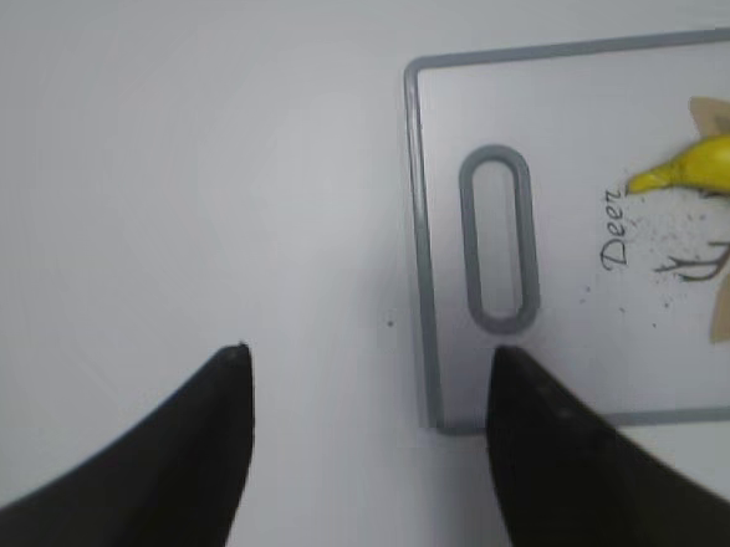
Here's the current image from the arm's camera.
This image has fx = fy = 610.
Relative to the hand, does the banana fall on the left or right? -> Right
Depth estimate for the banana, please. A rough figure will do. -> 32 cm
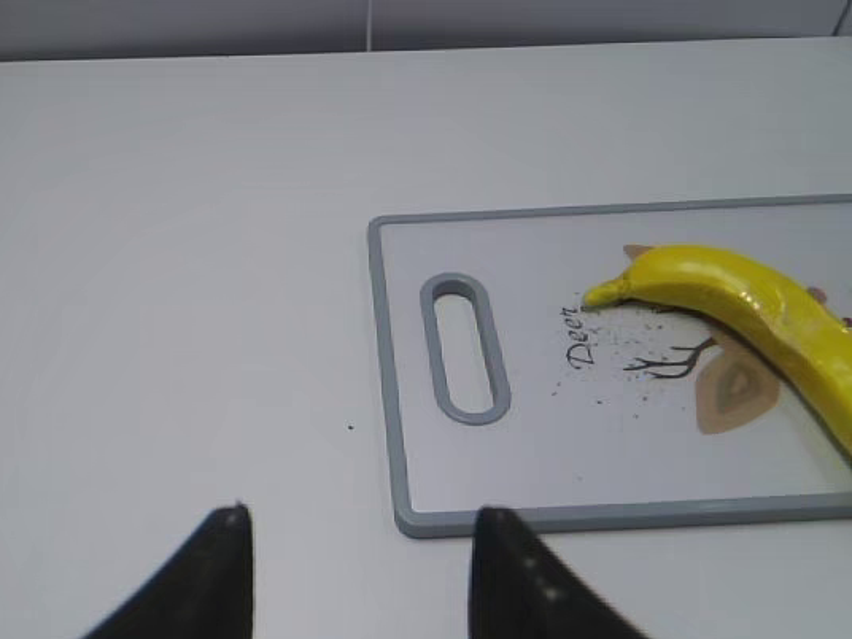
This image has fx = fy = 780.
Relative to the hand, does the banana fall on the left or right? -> Right
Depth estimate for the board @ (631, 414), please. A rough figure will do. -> 41 cm
